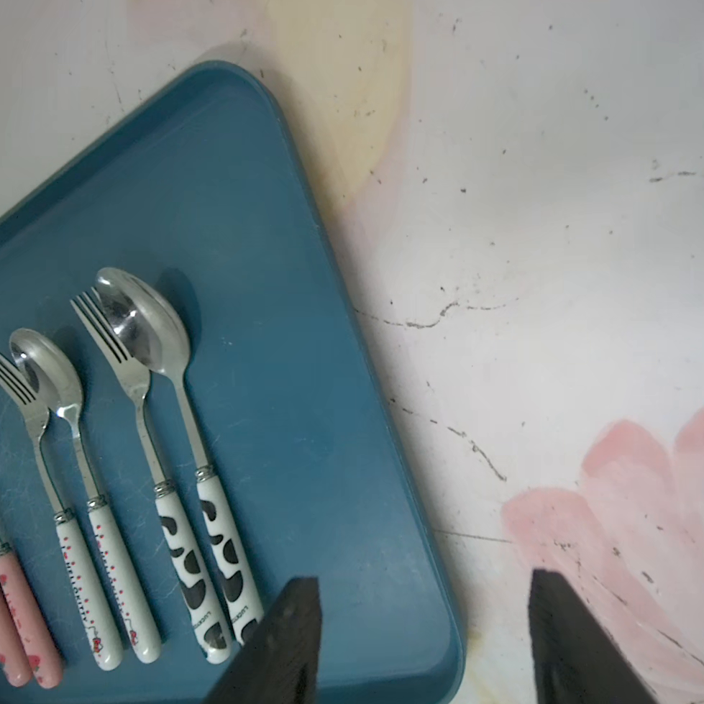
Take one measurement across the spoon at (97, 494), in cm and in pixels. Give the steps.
Actual size ≈ 17.6 cm
Opposite edges: (29, 329), (161, 647)
Size in pixels = √((161 − 29)² + (647 − 329)²) = 344 px
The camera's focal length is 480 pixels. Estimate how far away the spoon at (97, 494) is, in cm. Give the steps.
Distance from the camera = focal length × actual size ÷ size in pixels = 480 × 17.6 ÷ 344 = 24.6 cm
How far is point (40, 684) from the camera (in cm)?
30.5
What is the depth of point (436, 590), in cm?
20.5
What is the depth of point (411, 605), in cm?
21.1
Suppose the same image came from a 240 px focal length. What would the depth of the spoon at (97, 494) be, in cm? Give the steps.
Distance from the camera = focal length × actual size ÷ size in pixels = 240 × 17.6 ÷ 344 = 12.3 cm
